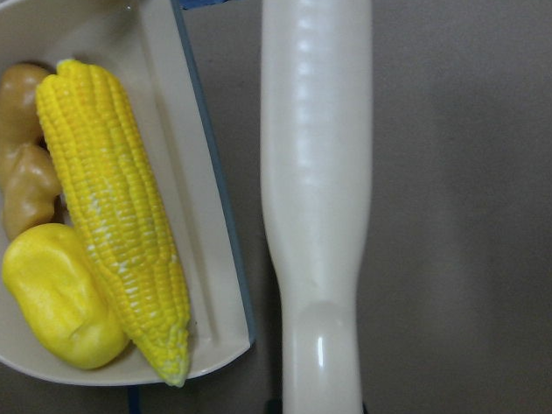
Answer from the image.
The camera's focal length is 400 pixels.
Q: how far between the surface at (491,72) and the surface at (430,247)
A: 0.112 meters or so.
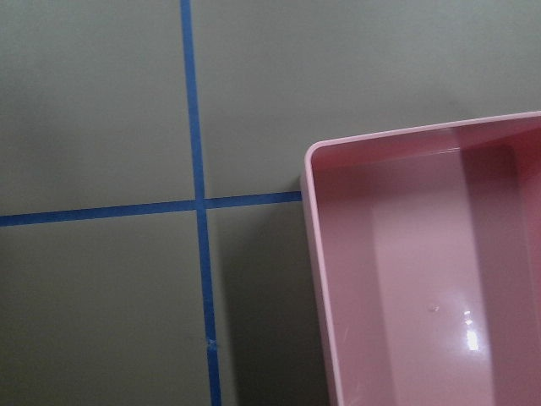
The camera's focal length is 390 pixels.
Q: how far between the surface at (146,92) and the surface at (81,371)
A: 0.278 meters or so.
